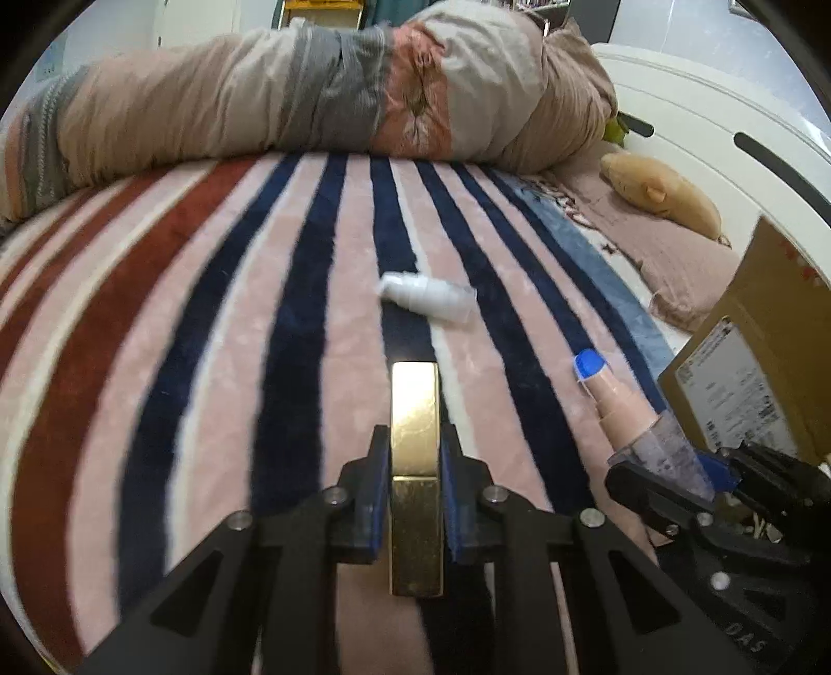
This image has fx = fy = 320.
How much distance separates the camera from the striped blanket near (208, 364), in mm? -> 147 mm
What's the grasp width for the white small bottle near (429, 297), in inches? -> 0.9 in
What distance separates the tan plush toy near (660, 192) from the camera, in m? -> 0.333 m
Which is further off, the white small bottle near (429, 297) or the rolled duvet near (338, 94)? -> the rolled duvet
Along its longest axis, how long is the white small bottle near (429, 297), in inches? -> 2.5 in
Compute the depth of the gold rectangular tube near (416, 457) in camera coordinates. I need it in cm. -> 11.1 cm
